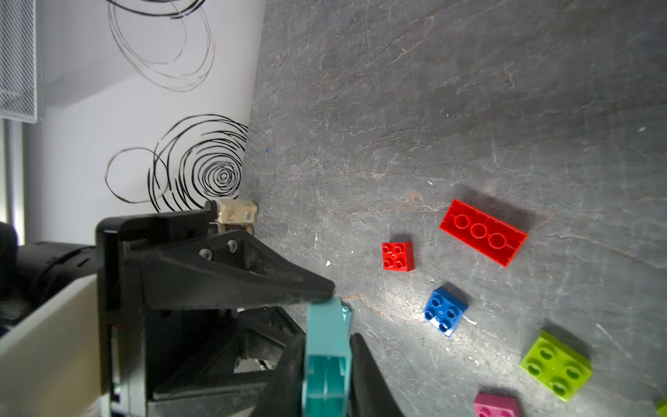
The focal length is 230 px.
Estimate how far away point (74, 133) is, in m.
0.455
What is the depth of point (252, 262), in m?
0.137
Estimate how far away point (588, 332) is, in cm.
18.2
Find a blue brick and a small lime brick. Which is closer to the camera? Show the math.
Blue brick: pixel (445, 309), depth ≈ 23.8 cm
Small lime brick: pixel (552, 362), depth ≈ 18.2 cm
Comparison: 18.2 < 23.8
Answer: small lime brick
